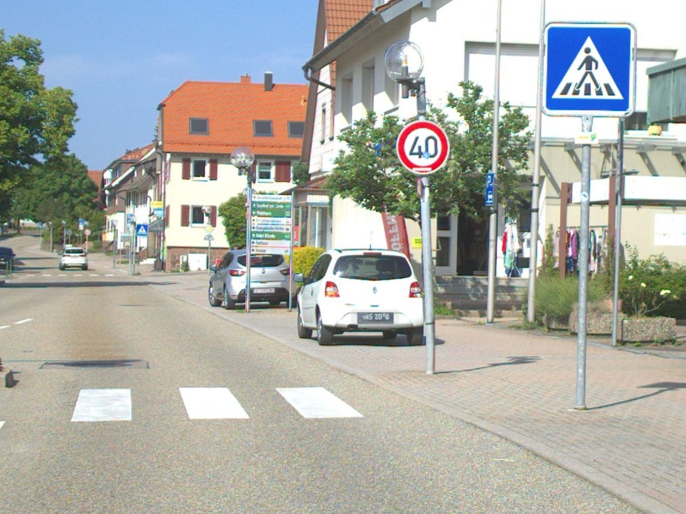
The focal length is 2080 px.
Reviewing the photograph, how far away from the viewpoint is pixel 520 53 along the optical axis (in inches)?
1860

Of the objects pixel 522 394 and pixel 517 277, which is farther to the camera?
pixel 517 277

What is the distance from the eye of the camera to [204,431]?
16.7 metres

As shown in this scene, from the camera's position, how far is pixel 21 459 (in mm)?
14600

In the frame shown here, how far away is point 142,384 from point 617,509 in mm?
11175

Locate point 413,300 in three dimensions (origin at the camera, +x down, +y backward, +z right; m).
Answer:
(0.66, -31.31, 1.06)

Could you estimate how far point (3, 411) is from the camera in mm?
18672

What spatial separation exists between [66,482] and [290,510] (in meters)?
2.09

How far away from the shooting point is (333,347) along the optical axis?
30308 millimetres

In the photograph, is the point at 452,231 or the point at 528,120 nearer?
the point at 528,120

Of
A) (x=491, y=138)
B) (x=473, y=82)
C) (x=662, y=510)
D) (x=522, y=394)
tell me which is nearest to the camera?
(x=662, y=510)

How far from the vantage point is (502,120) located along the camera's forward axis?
41797 millimetres

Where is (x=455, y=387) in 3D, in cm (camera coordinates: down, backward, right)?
(137, -2205, 120)

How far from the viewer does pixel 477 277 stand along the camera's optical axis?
47.2m

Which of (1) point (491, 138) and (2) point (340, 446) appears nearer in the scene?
(2) point (340, 446)

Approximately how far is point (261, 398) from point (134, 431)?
11.8ft

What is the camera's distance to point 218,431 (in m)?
16.7

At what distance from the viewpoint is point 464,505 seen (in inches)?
473

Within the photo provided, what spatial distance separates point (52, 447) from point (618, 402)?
6.20 m

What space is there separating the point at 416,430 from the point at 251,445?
1742mm

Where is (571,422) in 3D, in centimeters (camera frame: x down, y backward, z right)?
(139, -1753, 193)

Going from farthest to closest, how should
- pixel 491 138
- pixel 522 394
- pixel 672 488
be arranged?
pixel 491 138, pixel 522 394, pixel 672 488

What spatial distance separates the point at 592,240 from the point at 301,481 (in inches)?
1337
